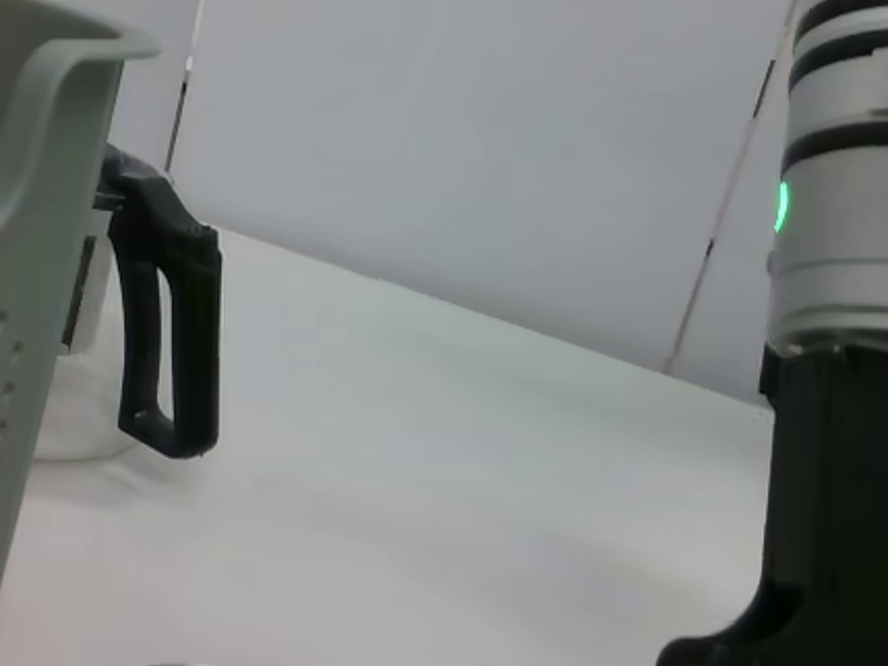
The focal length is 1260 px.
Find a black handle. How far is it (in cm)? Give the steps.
Location: (156, 236)
Edge pixels: (155, 170), (179, 457)
Apparent span = √((179 − 155)² + (457 − 170)²) = 288 px
Physical span ≈ 11.1 cm
Depth = focal length × physical span ÷ apparent span = 1260 × 11.1 ÷ 288 = 48.6 cm
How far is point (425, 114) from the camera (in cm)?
86.7
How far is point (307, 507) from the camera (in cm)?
51.7
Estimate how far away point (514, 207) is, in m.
0.868
